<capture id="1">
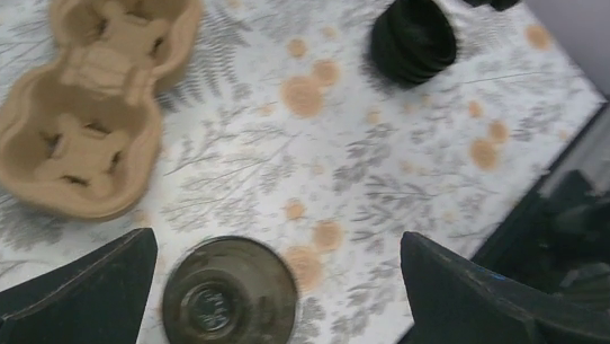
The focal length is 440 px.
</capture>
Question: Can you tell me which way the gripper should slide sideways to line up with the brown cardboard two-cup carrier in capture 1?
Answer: left

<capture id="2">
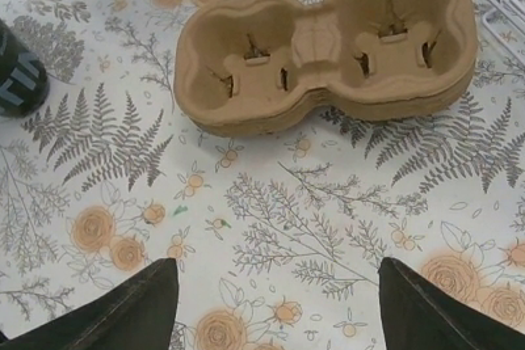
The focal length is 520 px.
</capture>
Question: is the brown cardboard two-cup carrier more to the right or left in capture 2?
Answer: right

